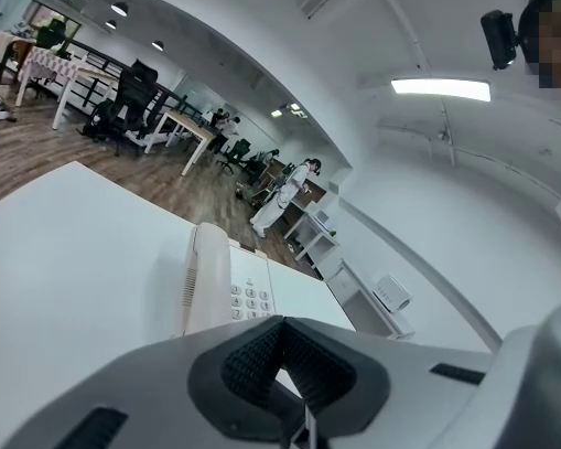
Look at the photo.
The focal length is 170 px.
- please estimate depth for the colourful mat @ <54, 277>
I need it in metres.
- not in frame
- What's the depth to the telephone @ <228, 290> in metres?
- 0.2 m
